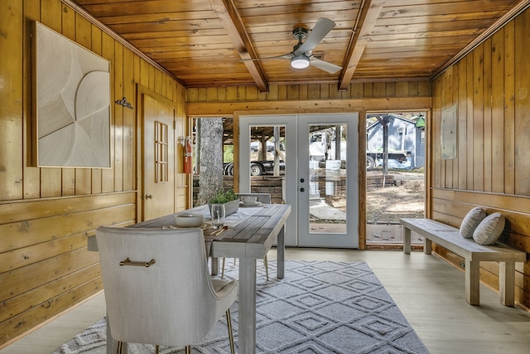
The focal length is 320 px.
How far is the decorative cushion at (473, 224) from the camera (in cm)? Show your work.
Endpoints: (481, 207), (462, 236)
Physical size ≈ 33.0 cm
Size in pixels = √((481 - 462)² + (236 - 207)²) = 35 px
Distance from the camera = focal length × physical size / size in pixels = 320 × 33.0 / 35 = 301.7 cm
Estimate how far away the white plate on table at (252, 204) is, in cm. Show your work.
Endpoints: (239, 204), (263, 204)
Physical size ≈ 23.0 cm
Size in pixels = 263 - 239 = 24 px
Distance from the camera = focal length × physical size / size in pixels = 320 × 23.0 / 24 = 306.7 cm
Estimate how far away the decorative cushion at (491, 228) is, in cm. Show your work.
Endpoints: (501, 213), (479, 244)
Physical size ≈ 32.0 cm
Size in pixels = √((501 - 479)² + (244 - 213)²) = 38 px
Distance from the camera = focal length × physical size / size in pixels = 320 × 32.0 / 38 = 269.5 cm
